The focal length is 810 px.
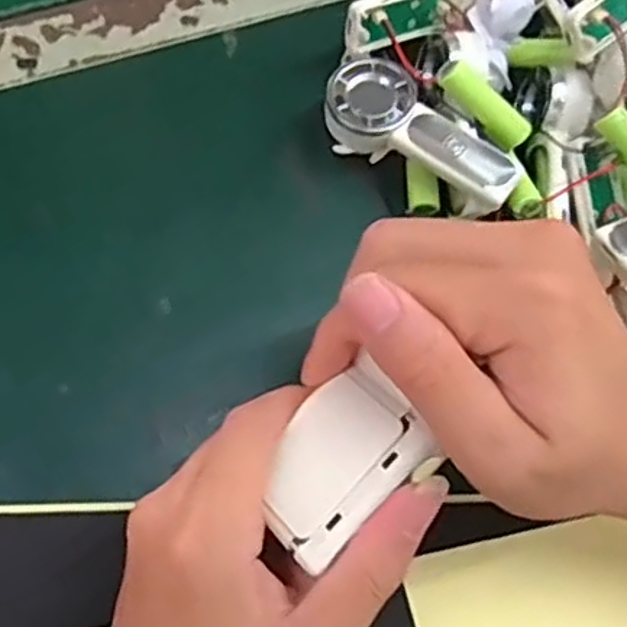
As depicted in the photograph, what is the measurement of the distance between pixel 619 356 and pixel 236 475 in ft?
0.381

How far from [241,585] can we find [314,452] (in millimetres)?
47

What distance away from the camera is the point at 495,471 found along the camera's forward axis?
23.4 cm

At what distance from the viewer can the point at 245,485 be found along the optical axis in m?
0.254

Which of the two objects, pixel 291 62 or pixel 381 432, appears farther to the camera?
pixel 291 62

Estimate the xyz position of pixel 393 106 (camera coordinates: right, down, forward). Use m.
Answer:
(0.036, -0.094, 0.373)

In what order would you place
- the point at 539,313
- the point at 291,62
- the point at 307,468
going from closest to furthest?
the point at 539,313 → the point at 307,468 → the point at 291,62

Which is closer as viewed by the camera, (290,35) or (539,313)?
(539,313)

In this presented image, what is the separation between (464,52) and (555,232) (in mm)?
166

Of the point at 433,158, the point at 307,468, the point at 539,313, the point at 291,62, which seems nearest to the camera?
the point at 539,313

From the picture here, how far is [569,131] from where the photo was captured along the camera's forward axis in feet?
1.265

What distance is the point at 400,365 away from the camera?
0.234 metres

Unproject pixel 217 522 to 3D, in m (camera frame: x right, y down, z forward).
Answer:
(-0.029, 0.062, 0.246)

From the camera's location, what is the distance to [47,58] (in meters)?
0.397

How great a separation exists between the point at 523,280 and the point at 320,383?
0.074 metres

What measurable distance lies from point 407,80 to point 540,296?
177 millimetres

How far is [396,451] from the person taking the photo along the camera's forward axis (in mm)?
256

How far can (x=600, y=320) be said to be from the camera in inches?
9.49

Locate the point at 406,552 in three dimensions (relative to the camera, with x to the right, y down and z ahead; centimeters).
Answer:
(2.7, 7.0, 25.2)

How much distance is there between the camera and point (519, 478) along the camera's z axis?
234 mm

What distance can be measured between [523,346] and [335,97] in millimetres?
186

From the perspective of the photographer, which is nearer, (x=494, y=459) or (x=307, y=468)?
(x=494, y=459)

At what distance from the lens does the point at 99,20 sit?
41.0 centimetres
